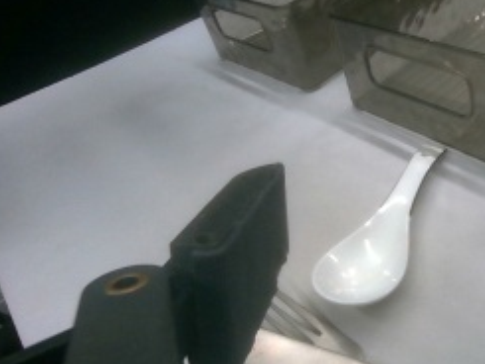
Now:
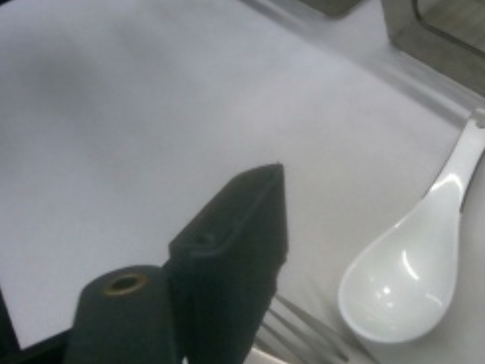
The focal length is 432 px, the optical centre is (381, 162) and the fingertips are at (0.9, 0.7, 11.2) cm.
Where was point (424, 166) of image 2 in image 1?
[380, 188]
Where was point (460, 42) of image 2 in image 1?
[404, 94]
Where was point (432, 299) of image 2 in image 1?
[388, 275]
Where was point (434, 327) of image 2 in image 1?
[389, 291]
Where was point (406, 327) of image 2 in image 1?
[367, 292]
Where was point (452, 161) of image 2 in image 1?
[402, 180]
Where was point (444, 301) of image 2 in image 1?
[398, 277]
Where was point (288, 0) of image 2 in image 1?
[270, 81]
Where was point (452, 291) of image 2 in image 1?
[404, 270]
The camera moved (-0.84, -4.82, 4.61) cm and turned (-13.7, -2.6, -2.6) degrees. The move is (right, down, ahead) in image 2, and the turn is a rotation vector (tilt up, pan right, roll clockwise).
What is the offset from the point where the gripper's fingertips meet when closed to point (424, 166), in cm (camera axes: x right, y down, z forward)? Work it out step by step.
Match in image 1: (380, 188)
Lens distortion: small
Without the rotation = (380, 188) rotated by (13.7, 2.6, 2.6) degrees = (401, 84)
Parallax in y = 84 − 166 = -82 px
Pixels from centre = 84 − 162 = -78 px
Depth = (focal length × move down − pixels from centre × move ahead) / parallax = (432 × (-4.82) − (-78) × 4.61) / (-82) = (-2082.24 − (-359.58)) / (-82) = -1722.66 / (-82) = 21.0 cm
Right of the camera = (x − centre x) × depth / focal length = (424 − 381) × 21.0 / 432 = 2.1 cm
Down from the camera = (y − centre y) × depth / focal length = (166 − 162) × 21.0 / 432 = 0.2 cm
Offset = (right, down, depth) − fingertips = (2.1, 0.2, 21.0) − (0.9, 0.7, 11.2) = (1.2, -0.5, 9.8) cm
Between the fingers? no
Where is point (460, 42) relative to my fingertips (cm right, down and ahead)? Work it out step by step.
Match in image 1: (404, 94)
Lens distortion: small
Without the rotation = (404, 94) rotated by (13.7, 2.6, 2.6) degrees = (432, -17)
Parallax in y = -17 − 42 = -59 px
Pixels from centre = -17 − 162 = -179 px
Depth = (focal length × move down − pixels from centre × move ahead) / parallax = (432 × (-4.82) − (-179) × 4.61) / (-59) = (-2082.24 − (-825.19)) / (-59) = -1257.05 / (-59) = 21.3 cm
Right of the camera = (x − centre x) × depth / focal length = (460 − 381) × 21.3 / 432 = 3.9 cm
Down from the camera = (y − centre y) × depth / focal length = (42 − 162) × 21.3 / 432 = -5.9 cm
Offset = (right, down, depth) − fingertips = (3.9, -5.9, 21.3) − (0.9, 0.7, 11.2) = (3.0, -6.6, 10.1) cm
Between the fingers? no
